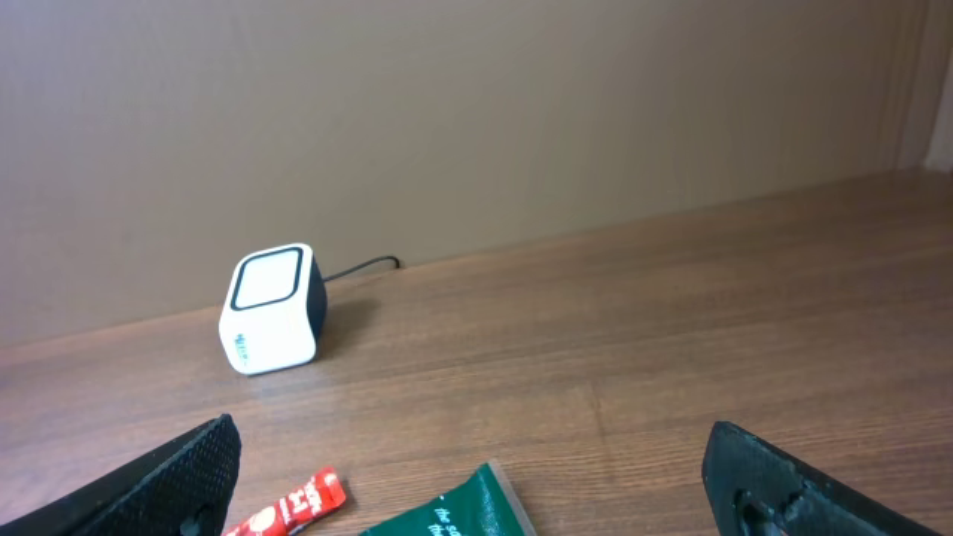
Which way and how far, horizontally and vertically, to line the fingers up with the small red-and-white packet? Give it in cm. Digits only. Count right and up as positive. (-10.2, -19.6)
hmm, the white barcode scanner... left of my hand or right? left
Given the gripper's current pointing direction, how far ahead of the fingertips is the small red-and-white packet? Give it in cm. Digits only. 14.8
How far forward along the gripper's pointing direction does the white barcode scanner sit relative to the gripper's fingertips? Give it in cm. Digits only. 34.3
